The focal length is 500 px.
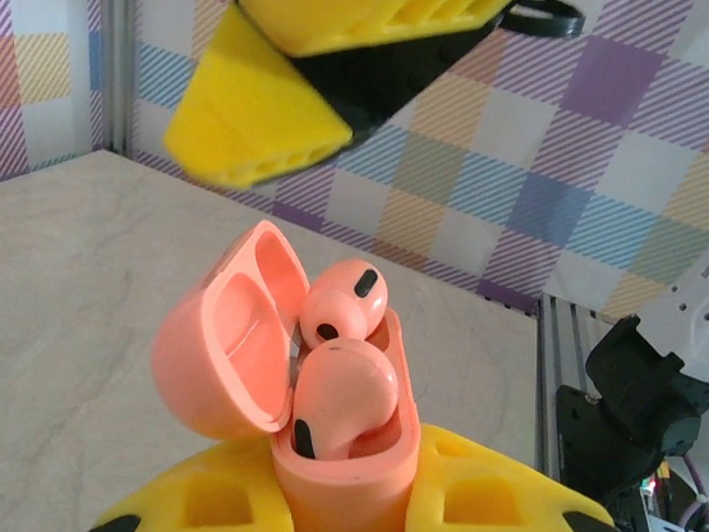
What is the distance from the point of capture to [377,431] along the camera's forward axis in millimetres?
69

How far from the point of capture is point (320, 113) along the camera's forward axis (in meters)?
0.162

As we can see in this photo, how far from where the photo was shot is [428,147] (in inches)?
28.00

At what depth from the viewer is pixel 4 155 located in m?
0.658

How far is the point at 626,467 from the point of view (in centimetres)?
42.3

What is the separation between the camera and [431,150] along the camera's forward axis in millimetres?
711

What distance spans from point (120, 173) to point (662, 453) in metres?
0.742

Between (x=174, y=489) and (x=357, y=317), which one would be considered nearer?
(x=174, y=489)

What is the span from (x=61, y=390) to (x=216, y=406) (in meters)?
0.411

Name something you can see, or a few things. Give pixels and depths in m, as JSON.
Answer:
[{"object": "pinkish-orange charging case", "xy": [343, 504], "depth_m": 0.061}]

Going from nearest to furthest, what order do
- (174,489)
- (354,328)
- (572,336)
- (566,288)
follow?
(174,489)
(354,328)
(572,336)
(566,288)

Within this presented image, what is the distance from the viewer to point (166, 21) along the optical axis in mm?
744

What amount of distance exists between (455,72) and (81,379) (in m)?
0.559

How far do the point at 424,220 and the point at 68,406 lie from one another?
52.8cm

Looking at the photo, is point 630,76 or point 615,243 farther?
point 615,243

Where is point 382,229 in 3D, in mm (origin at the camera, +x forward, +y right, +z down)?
(784, 44, -56)

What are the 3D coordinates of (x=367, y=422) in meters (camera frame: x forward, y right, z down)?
(0.067, 0.002, 0.021)

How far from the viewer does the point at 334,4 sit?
0.276ft
